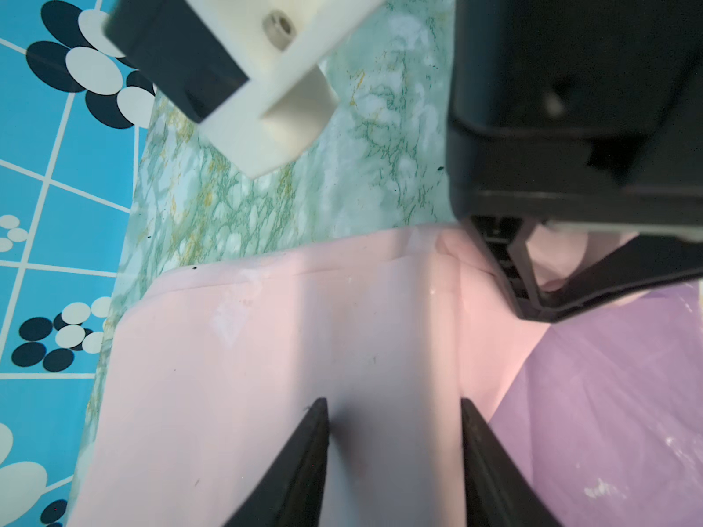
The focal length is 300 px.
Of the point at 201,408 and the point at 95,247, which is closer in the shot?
the point at 201,408

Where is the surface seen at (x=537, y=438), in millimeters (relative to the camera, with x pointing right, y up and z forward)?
(79, -69, 120)

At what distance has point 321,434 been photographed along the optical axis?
84 millimetres

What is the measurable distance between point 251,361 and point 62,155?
45.0 cm

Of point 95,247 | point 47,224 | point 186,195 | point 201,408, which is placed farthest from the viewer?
point 95,247

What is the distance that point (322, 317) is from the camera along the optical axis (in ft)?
0.361

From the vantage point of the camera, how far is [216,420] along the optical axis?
12.8cm

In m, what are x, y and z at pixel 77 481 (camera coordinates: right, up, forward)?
(-0.303, -0.227, 0.387)

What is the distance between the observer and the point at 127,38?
74 millimetres

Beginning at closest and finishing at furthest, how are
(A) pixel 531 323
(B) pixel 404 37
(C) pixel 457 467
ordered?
(C) pixel 457 467 < (A) pixel 531 323 < (B) pixel 404 37

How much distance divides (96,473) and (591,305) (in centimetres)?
22.8

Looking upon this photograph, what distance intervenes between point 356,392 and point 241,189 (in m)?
0.238

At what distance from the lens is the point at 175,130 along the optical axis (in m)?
0.390

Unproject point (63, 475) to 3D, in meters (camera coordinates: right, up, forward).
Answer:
(-0.329, -0.229, 0.402)

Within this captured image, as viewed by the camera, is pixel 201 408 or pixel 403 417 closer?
pixel 403 417

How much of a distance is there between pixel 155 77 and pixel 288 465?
94 mm

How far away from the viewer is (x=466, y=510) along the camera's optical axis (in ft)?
0.250

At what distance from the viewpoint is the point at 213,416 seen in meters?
0.130

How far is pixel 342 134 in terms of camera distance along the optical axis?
22.1cm

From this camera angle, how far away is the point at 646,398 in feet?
0.336

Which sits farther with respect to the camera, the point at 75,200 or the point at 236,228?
the point at 75,200

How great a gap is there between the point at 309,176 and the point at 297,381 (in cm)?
16.2

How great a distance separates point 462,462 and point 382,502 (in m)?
0.025
